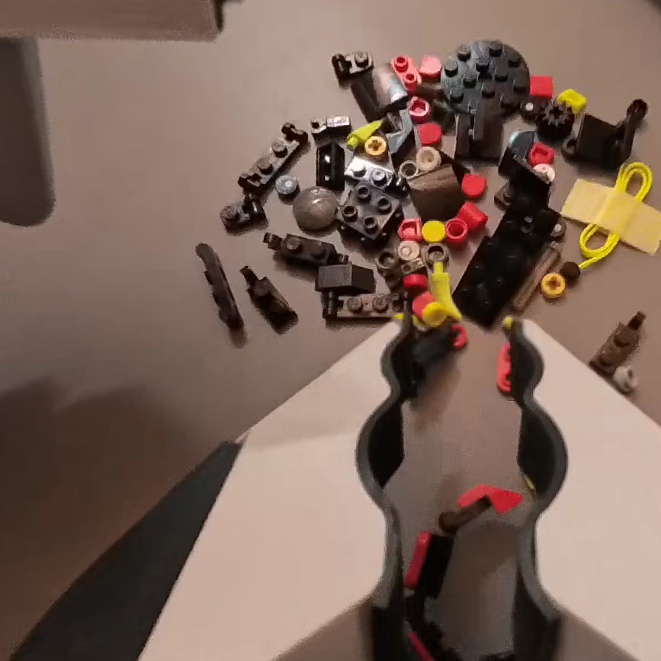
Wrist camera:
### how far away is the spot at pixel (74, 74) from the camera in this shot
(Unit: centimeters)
26.0 cm

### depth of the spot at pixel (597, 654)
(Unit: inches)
2.3 in

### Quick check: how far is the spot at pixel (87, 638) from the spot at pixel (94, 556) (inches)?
5.3 in

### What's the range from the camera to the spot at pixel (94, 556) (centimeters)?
19.6 cm

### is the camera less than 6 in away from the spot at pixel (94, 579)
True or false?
true

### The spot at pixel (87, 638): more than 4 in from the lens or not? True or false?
false

